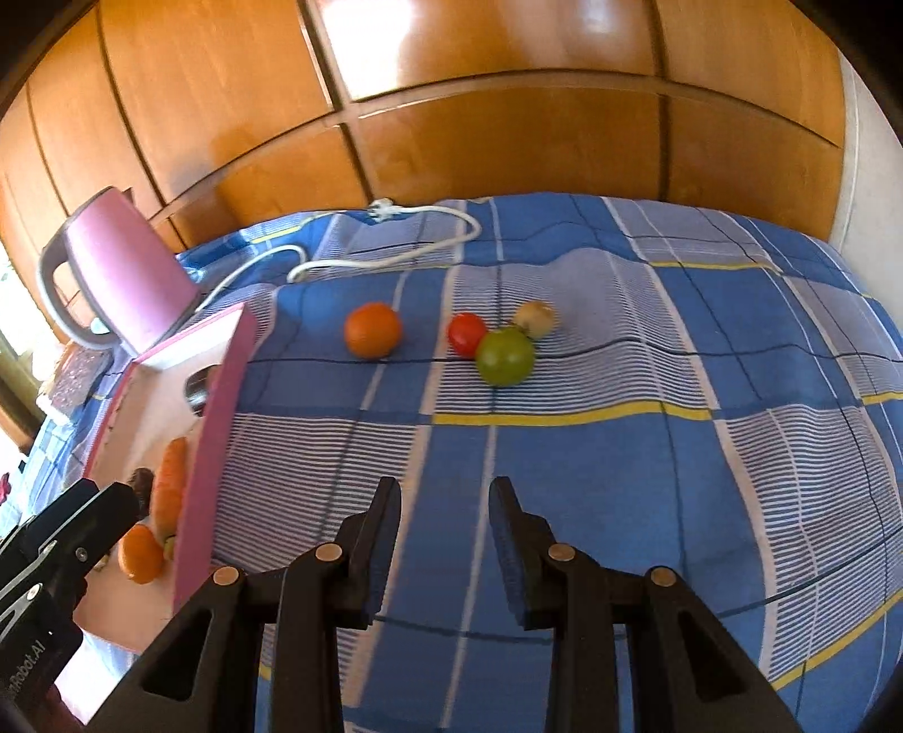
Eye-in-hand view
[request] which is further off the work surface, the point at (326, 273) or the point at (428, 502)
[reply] the point at (326, 273)
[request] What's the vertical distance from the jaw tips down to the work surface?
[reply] 2.9 centimetres
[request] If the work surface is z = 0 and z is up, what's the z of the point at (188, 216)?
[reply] 11.9 centimetres
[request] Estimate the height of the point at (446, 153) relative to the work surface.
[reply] 7.3 centimetres
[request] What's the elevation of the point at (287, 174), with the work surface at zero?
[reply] 10.6 centimetres
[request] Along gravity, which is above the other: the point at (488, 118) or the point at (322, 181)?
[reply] the point at (488, 118)
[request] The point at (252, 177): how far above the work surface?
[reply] 12.4 centimetres
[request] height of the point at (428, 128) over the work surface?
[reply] 11.0 centimetres
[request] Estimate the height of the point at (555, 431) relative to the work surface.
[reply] 0.0 centimetres
